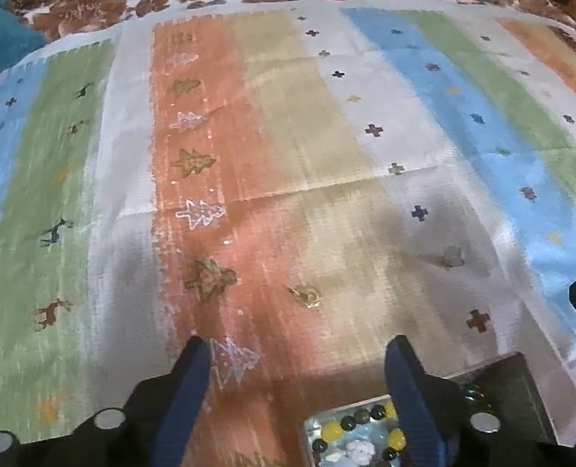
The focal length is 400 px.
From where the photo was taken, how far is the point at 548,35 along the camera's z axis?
0.649 m

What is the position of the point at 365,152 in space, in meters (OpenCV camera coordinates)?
(0.078, -0.082, 0.389)

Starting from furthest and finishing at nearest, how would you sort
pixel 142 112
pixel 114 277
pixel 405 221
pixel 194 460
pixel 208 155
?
pixel 142 112
pixel 208 155
pixel 405 221
pixel 114 277
pixel 194 460

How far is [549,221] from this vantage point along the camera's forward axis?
342 millimetres

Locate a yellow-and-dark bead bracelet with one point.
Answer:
(357, 458)

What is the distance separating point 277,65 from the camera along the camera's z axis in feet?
1.577

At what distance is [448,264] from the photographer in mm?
312

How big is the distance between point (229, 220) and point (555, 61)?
26.72 inches

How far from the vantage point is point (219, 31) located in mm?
537

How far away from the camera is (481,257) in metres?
0.315

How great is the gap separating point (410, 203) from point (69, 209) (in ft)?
1.057

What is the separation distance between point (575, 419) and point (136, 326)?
0.343m

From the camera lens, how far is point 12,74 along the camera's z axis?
50.3cm

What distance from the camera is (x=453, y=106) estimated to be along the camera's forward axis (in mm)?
442

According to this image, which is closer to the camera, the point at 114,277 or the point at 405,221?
the point at 114,277

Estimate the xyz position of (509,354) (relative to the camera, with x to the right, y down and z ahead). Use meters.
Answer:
(0.130, 0.071, 0.199)

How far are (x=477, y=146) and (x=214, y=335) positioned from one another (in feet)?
1.114

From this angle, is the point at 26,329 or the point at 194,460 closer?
the point at 194,460

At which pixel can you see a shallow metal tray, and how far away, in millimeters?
(515,378), 202 millimeters
